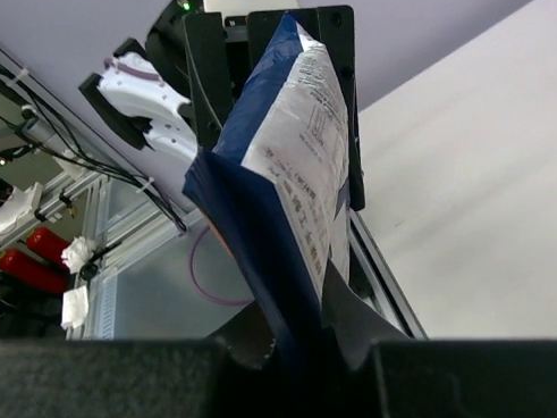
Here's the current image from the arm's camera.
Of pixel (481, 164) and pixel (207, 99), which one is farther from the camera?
pixel (481, 164)

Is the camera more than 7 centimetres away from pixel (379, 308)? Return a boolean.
true

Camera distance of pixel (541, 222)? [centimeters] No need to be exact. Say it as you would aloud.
fifty centimetres

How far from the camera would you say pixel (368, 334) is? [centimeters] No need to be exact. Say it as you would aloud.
eight centimetres

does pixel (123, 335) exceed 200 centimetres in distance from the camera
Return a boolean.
false

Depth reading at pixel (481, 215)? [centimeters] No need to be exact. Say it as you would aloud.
fifty-five centimetres

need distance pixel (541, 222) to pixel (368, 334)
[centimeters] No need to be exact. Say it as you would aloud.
fifty-two centimetres

